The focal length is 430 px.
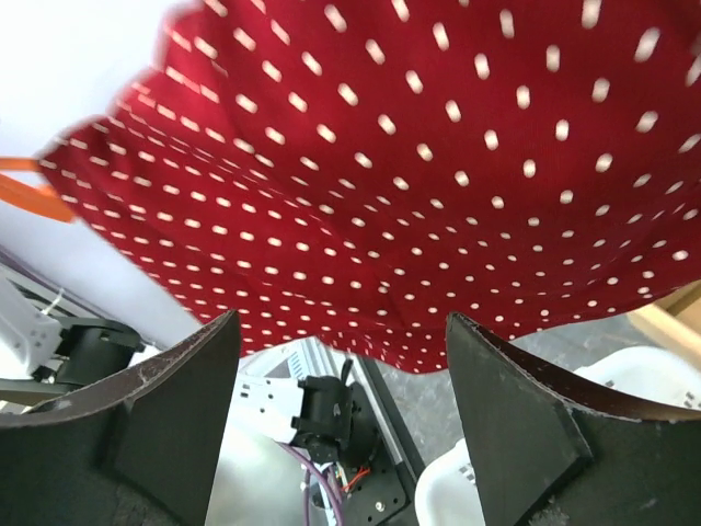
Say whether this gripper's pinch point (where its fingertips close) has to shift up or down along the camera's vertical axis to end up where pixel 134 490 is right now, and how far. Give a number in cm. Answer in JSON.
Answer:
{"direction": "down", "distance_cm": 1.9}

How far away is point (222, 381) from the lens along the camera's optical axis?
0.415ft

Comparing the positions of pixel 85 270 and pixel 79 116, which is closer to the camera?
pixel 79 116

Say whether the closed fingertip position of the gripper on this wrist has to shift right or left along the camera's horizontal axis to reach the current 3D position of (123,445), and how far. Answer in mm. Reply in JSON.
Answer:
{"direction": "left", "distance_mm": 36}

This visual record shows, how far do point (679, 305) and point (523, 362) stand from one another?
471 millimetres

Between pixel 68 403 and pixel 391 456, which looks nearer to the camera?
pixel 68 403

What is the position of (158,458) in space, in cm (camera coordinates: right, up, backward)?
(-3.8, -3.8, -8.4)

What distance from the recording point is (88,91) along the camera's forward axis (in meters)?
0.539

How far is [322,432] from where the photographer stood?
0.481 metres

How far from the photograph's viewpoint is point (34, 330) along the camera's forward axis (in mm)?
423

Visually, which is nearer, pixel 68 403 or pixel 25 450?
pixel 25 450

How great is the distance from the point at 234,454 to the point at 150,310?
0.282m

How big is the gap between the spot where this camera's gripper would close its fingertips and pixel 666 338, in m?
0.447

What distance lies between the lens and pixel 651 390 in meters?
0.368

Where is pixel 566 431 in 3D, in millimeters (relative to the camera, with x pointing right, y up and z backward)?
(35, -27, -69)

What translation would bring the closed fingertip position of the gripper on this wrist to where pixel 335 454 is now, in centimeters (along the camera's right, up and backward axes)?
(-1.3, -20.3, -35.3)

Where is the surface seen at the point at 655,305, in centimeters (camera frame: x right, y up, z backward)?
(31.8, -4.3, -43.9)

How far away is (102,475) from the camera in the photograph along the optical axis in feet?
0.214

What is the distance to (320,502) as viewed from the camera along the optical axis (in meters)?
0.585

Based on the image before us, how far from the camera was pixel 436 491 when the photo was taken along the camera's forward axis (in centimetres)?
40.5

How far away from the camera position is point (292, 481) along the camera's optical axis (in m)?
0.630

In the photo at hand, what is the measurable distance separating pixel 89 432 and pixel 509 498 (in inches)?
3.30

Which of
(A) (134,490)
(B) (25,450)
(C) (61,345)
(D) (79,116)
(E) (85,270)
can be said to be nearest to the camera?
(B) (25,450)

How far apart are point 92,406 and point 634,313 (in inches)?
20.81

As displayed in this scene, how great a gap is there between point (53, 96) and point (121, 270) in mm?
265

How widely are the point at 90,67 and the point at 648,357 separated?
681mm

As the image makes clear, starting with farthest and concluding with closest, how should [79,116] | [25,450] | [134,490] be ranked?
[79,116] → [134,490] → [25,450]
